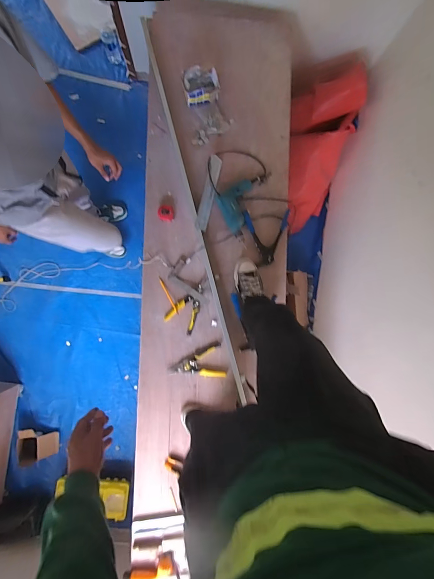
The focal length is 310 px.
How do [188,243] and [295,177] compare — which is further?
[295,177]

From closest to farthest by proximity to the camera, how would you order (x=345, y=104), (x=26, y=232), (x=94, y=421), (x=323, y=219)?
(x=94, y=421), (x=26, y=232), (x=345, y=104), (x=323, y=219)

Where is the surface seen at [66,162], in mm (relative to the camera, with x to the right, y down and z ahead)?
(-536, -453, 1111)

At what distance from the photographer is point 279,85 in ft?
4.20

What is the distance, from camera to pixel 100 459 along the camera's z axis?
1.876 ft

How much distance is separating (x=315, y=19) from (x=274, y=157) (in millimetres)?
1007

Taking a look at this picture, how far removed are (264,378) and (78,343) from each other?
59.29 inches

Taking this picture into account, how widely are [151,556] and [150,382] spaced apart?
2.213 feet

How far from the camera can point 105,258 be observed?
180.0 cm

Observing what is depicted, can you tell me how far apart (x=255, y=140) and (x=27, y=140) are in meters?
0.83

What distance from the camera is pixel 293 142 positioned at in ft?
5.39

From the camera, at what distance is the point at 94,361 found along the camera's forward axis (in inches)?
75.75

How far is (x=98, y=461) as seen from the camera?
568 mm

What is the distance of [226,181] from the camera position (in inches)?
49.62

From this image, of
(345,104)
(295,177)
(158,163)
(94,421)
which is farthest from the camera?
(295,177)

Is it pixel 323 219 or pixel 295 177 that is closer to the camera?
pixel 295 177

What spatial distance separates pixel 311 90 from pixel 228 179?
0.68m

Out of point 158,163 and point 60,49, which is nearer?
point 158,163

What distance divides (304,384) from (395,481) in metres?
0.34

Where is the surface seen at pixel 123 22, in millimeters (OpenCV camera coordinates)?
(-443, -1272, 1487)

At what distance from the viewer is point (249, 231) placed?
4.189 feet

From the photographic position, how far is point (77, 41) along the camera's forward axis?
5.799 feet

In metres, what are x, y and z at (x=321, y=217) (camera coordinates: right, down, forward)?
(0.639, -0.441, 1.912)
